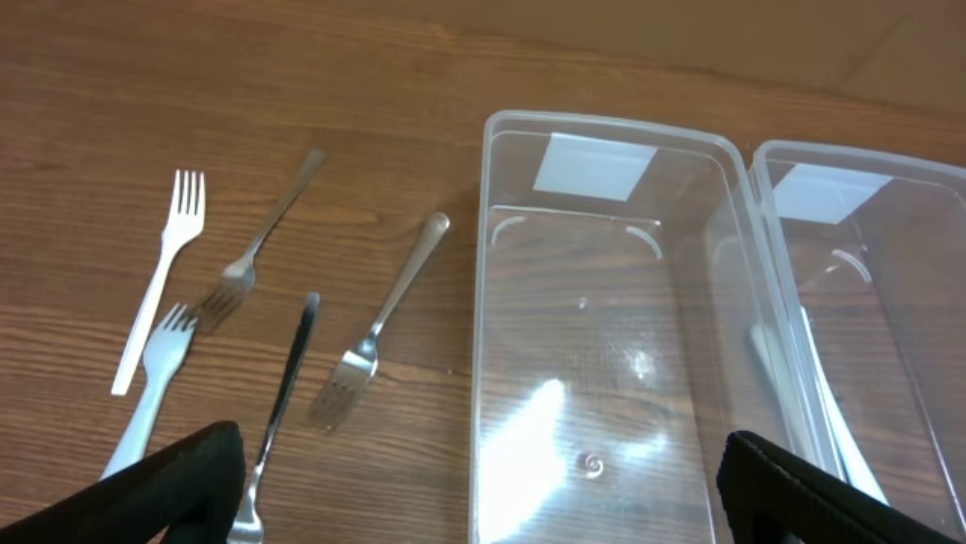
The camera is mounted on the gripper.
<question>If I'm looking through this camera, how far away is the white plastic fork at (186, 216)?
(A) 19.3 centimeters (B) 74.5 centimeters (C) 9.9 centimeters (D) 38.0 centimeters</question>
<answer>D</answer>
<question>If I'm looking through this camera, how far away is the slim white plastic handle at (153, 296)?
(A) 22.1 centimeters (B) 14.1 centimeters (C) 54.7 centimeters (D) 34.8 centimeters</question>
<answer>D</answer>
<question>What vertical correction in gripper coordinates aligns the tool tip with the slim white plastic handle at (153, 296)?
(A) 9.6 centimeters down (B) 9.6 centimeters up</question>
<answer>A</answer>
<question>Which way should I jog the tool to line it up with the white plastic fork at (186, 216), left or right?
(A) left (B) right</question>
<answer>A</answer>
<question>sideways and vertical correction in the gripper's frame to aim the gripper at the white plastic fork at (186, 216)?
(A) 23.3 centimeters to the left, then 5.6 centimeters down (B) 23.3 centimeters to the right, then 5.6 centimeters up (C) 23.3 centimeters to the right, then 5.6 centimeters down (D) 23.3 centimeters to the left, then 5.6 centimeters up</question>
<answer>A</answer>
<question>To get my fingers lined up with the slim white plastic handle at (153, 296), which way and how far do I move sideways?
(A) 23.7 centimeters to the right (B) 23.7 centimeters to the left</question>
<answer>B</answer>
